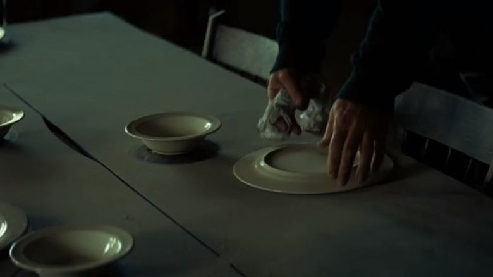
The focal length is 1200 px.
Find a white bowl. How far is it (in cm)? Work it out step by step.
Position in the image: (173, 131)
Opposite edges: (127, 133), (220, 126)
Span in pixels = √((220 − 127)² + (133 − 126)²) = 93 px
True span ≈ 16.7 cm
Distance from the camera = focal length × true span / span in pixels = 1200 × 16.7 / 93 = 215.5 cm
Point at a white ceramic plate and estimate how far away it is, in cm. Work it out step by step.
Position in the image: (298, 170)
Opposite edges: (233, 167), (387, 175)
Span in pixels = √((387 − 233)² + (175 − 167)²) = 154 px
True span ≈ 26.1 cm
Distance from the camera = focal length × true span / span in pixels = 1200 × 26.1 / 154 = 203.4 cm
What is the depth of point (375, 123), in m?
1.977
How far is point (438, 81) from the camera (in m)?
2.885
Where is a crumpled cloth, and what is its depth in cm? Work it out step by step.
Position in the image: (287, 112)
Opposite edges: (256, 126), (328, 103)
Span in pixels = √((328 − 256)² + (126 − 103)²) = 76 px
True span ≈ 14.0 cm
Distance from the camera = focal length × true span / span in pixels = 1200 × 14.0 / 76 = 221.1 cm
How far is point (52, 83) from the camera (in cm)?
258.6
